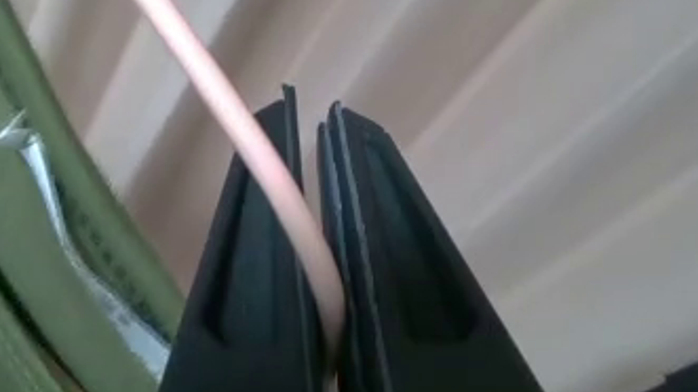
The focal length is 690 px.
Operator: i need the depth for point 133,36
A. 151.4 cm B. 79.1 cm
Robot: B
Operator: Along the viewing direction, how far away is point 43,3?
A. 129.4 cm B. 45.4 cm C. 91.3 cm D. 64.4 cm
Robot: C
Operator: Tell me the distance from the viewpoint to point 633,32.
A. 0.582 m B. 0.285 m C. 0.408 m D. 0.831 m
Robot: A
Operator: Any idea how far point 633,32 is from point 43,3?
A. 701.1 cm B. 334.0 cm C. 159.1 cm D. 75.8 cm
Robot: D
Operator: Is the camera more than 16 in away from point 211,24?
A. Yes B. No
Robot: A
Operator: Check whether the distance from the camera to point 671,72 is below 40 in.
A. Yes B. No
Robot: A
